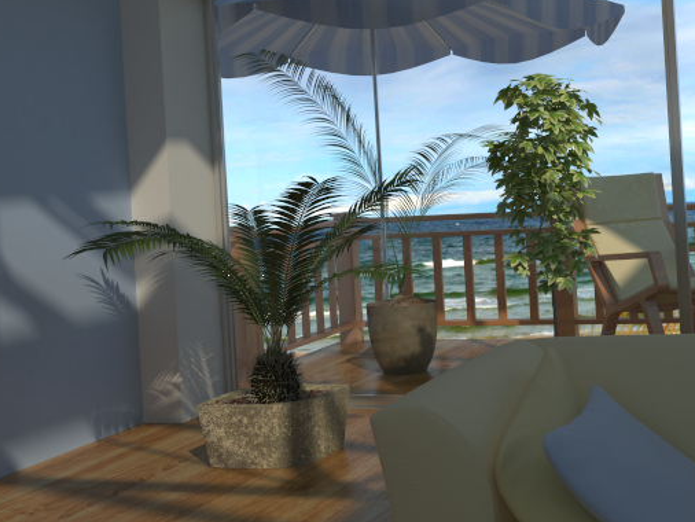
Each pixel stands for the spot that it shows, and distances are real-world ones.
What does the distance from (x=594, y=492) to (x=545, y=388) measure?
35 centimetres

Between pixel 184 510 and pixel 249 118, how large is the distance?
2.24 meters

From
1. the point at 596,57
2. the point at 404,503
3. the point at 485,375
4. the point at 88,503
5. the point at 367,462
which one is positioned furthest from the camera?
the point at 596,57

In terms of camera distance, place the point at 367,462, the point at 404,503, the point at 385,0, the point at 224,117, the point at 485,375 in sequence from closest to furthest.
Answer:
the point at 404,503 < the point at 485,375 < the point at 367,462 < the point at 385,0 < the point at 224,117

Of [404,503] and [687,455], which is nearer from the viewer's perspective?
[404,503]

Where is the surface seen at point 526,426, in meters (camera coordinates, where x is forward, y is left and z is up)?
(2.22, -0.33, -0.30)

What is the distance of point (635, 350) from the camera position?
8.94ft

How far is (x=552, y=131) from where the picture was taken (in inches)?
180

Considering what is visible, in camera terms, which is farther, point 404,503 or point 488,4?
point 488,4

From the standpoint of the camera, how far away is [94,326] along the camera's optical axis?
528 centimetres

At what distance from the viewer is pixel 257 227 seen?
505cm

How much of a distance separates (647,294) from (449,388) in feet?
9.81

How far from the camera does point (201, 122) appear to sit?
5732 millimetres

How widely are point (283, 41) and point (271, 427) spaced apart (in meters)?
1.98

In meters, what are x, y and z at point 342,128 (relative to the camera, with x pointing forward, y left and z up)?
(5.57, 0.02, 0.61)

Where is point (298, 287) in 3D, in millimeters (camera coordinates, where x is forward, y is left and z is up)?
(4620, 181, -98)

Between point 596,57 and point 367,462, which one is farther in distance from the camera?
point 596,57

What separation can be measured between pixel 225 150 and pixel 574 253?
1969 millimetres

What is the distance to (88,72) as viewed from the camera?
5.26 meters

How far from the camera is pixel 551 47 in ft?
16.9

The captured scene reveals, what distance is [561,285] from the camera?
175 inches

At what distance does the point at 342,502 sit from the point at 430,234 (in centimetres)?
172

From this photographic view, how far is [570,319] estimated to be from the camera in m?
5.23
